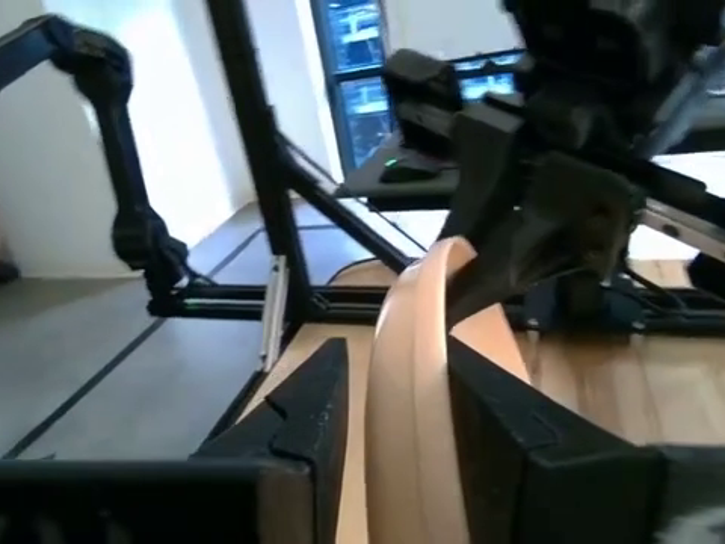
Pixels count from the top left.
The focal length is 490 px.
(1) Compute the depth of pixel column 118, row 420 in camera coordinates.
a: 6.3 feet b: 9.5 feet
Solution: a
(2) Compute the depth of pixel column 156, row 136 in camera coordinates.
a: 21.4 feet b: 4.8 feet c: 45.1 feet d: 10.2 feet
Solution: d
(3) Compute the depth of pixel column 233, row 186 in camera coordinates.
a: 12.3 feet b: 22.1 feet
Solution: a
(4) Compute the depth of pixel column 95, row 115 in camera coordinates.
a: 2.2 feet b: 1.4 feet
Solution: a
(5) Compute the depth of pixel column 175, row 443 in camera coordinates.
a: 5.8 feet b: 0.9 feet c: 3.2 feet d: 1.7 feet
Solution: a
(6) Compute the depth of pixel column 191, row 135 in camera coordinates.
a: 23.8 feet b: 11.0 feet c: 5.1 feet d: 51.5 feet
Solution: b
